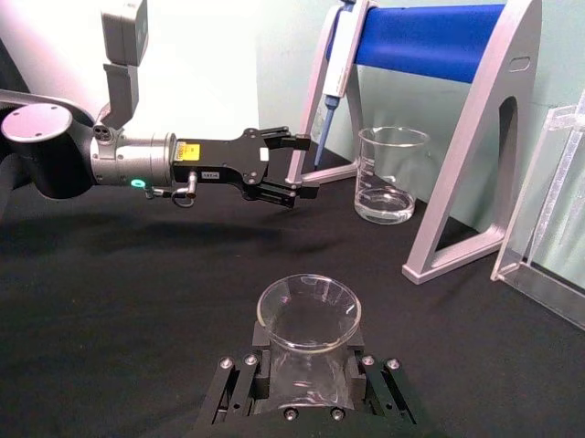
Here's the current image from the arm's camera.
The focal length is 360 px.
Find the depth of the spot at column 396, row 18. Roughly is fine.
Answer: The depth is 41 cm.
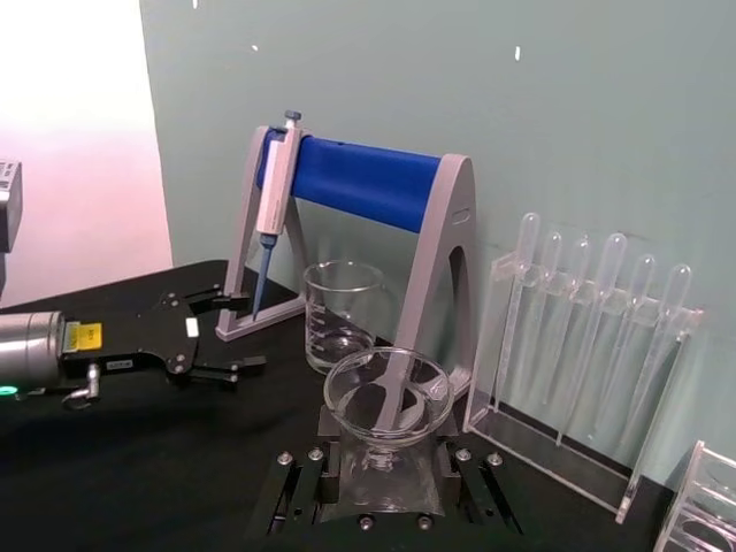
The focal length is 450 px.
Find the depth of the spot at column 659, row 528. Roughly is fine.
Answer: The depth is 37 cm.
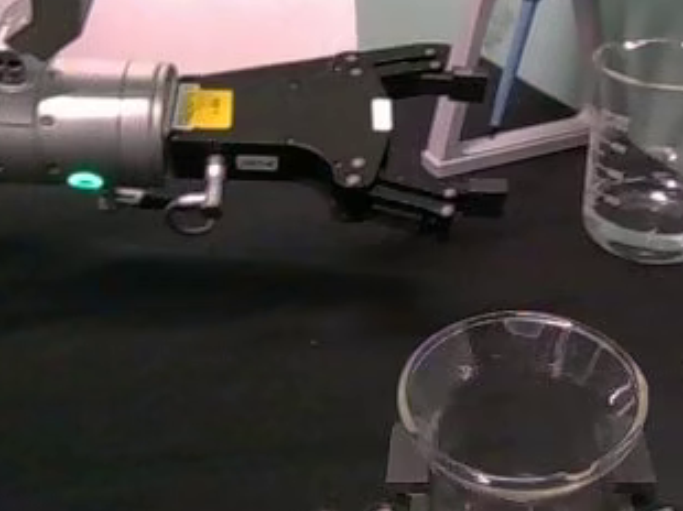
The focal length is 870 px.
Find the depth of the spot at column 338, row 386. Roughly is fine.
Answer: The depth is 43 cm.
